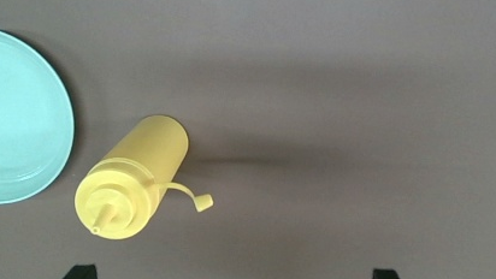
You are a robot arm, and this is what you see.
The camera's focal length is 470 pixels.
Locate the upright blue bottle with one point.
No upright blue bottle in view

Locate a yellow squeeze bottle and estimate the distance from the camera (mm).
(x=133, y=180), 365 millimeters

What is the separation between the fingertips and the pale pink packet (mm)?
Not in the image

